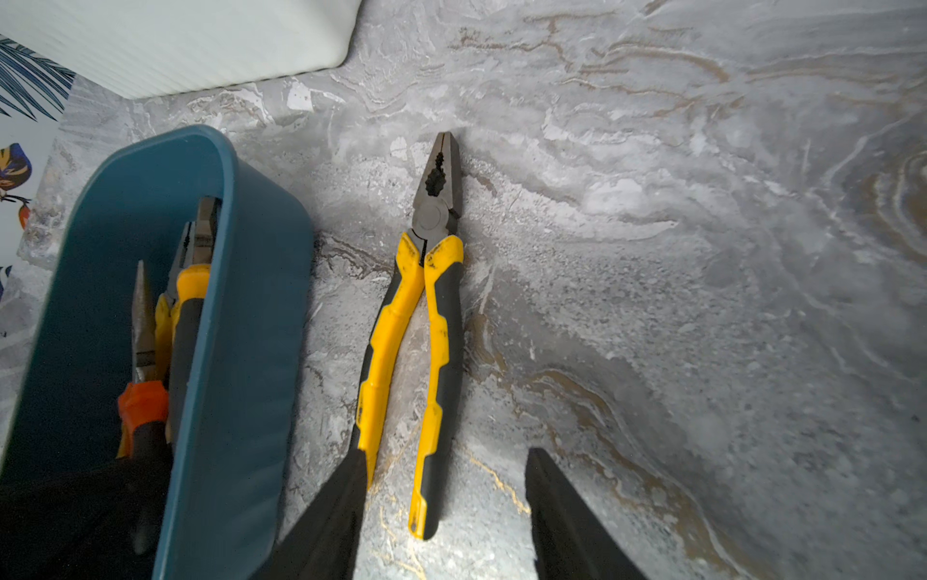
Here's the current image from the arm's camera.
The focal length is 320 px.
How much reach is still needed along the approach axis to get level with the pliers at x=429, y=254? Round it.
Around 8 centimetres
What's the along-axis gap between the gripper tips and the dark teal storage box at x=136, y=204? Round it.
Around 16 centimetres
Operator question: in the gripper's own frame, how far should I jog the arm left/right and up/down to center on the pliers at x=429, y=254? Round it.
Left: 1 centimetre, then up: 3 centimetres
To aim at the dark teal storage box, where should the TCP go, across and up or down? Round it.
Left: 22 centimetres, then up: 3 centimetres
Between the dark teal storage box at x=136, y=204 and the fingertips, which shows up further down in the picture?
The fingertips
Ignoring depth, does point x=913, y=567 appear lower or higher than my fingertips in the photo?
Lower
